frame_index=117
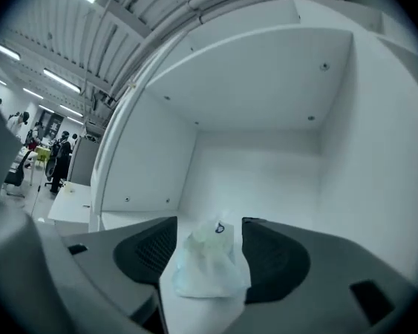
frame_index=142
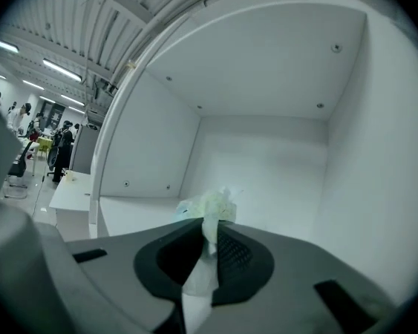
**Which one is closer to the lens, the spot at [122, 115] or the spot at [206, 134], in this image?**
the spot at [122, 115]

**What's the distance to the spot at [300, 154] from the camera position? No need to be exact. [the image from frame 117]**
roughly 23cm

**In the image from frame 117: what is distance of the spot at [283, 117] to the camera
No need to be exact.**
roughly 22cm

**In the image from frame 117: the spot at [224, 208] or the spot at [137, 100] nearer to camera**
the spot at [137, 100]

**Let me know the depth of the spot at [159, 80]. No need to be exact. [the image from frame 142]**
roughly 23cm

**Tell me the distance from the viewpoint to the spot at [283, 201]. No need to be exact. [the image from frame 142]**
roughly 22cm

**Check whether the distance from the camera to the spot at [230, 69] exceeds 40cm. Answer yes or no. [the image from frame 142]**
no

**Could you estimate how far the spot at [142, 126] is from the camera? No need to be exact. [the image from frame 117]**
roughly 24cm

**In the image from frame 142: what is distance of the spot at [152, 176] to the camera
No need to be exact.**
roughly 29cm

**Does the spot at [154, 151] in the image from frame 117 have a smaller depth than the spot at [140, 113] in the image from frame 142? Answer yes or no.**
no

